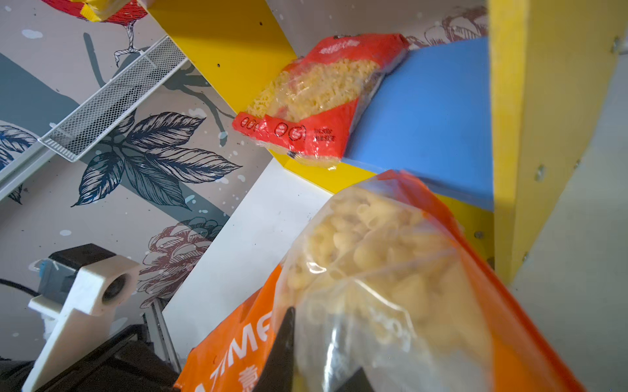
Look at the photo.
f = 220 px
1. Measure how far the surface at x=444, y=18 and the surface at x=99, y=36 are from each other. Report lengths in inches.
27.4 inches
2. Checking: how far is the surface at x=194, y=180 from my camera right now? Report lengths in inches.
24.4 inches
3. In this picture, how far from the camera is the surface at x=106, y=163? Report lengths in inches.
19.5 inches
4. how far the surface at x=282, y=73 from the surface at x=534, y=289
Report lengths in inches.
18.7 inches
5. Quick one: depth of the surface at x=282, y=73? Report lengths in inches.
17.2 inches
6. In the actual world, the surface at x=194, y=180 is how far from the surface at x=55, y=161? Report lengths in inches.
10.2 inches
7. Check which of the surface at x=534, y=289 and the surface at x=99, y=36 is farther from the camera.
the surface at x=99, y=36
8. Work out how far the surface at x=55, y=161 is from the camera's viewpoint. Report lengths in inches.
17.5 inches
